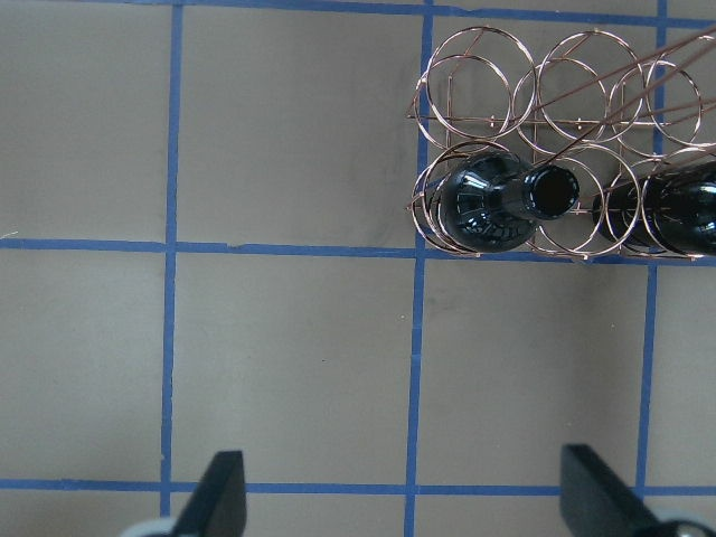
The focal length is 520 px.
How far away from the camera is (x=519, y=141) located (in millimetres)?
517

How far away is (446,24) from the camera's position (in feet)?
1.68

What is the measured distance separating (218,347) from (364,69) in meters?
0.31

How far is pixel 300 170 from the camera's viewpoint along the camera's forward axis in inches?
20.03

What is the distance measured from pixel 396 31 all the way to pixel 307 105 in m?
0.11

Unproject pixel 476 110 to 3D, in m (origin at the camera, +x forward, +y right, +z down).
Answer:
(0.514, 0.114, -0.156)

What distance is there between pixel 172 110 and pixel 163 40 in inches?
2.62

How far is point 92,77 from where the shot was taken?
1.633 ft

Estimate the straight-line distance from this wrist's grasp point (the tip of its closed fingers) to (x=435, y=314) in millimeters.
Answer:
365

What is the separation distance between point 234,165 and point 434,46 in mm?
228

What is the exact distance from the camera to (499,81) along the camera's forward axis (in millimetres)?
514

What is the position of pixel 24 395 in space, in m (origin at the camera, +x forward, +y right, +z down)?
(0.507, -0.329, 0.124)

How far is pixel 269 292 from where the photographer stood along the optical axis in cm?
51.2

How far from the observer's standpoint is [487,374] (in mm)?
524

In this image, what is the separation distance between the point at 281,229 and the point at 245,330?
105 millimetres

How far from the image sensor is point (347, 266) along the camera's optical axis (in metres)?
0.51

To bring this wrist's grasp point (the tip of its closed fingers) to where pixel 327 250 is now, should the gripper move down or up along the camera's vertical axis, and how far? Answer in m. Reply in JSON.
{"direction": "up", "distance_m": 0.076}

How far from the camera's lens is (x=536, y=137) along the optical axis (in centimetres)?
51.6

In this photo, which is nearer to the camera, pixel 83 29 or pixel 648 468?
pixel 83 29

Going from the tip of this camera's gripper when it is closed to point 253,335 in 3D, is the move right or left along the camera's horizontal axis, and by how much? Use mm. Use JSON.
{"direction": "left", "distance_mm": 117}

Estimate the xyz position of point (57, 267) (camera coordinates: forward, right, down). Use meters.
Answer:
(0.504, -0.294, -0.001)

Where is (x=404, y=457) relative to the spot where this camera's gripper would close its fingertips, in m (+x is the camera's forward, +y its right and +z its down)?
(0.364, 0.033, 0.132)

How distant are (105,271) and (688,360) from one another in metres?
0.59
